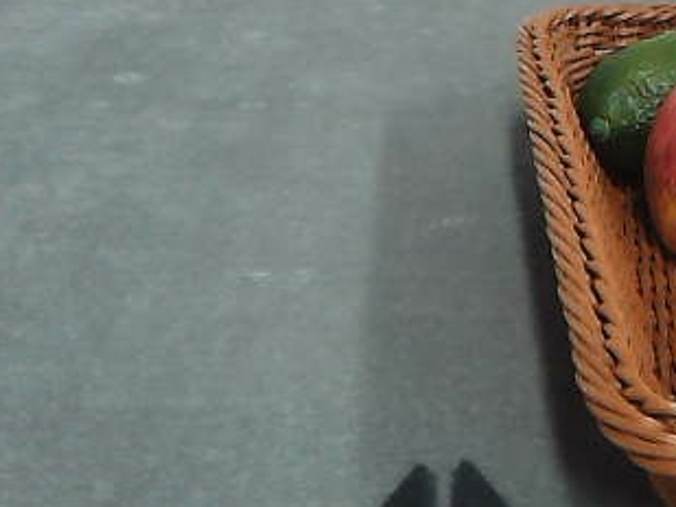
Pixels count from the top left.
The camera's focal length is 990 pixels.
Prompt: whats closer to the camera the spot at pixel x=552, y=195 or the spot at pixel x=82, y=5
Response: It's the spot at pixel x=552, y=195.

Prompt: Find which of the spot at pixel x=495, y=322 and the spot at pixel x=79, y=108 lies farther from the camera.
Response: The spot at pixel x=79, y=108, it's more distant.

Prompt: Give the depth of the spot at pixel x=53, y=411 relative to the camera.
Response: It's roughly 31.4 cm from the lens.

Prompt: depth from camera for the spot at pixel x=265, y=92
Response: About 51.1 cm.

Prompt: How far does the spot at pixel x=219, y=331 lie from the point of view of this shot?
Response: The camera is 34.5 cm from the spot at pixel x=219, y=331.

Prompt: Estimate how far the spot at pixel x=53, y=411 lies from the spot at pixel x=495, y=322 in the physical scene.
Response: It's about 14.5 cm.

